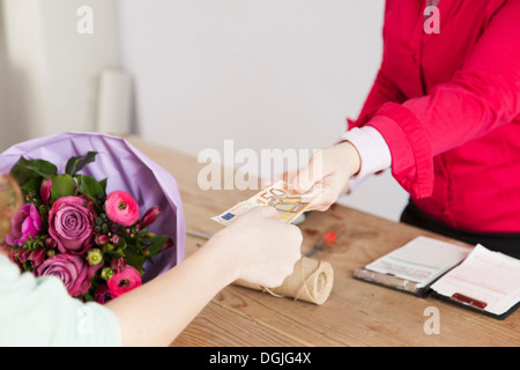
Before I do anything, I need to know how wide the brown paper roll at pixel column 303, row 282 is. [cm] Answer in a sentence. Side to side, the width of the brown paper roll at pixel column 303, row 282 is about 6.4 cm.
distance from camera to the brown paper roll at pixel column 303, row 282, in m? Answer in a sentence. Looking through the camera, the brown paper roll at pixel column 303, row 282 is about 1.309 m away.
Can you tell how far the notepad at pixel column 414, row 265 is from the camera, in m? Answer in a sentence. Looking through the camera, the notepad at pixel column 414, row 265 is about 1.413 m away.
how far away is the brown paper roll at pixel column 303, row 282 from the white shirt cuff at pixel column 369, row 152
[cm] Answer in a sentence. The 3D distance between the white shirt cuff at pixel column 369, row 152 and the brown paper roll at pixel column 303, row 282 comes to 21.1 cm.
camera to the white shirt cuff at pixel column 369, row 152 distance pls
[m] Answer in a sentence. From the viewpoint of this photo, the white shirt cuff at pixel column 369, row 152 is 1.286 m away.
